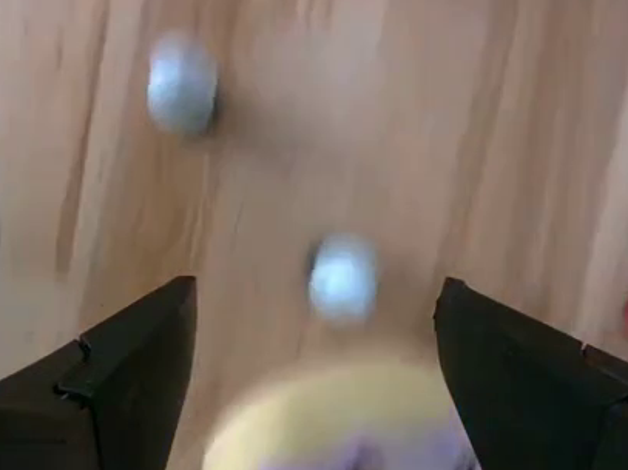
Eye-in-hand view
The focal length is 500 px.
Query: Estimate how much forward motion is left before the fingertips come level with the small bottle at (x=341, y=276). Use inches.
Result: roughly 0.7 inches
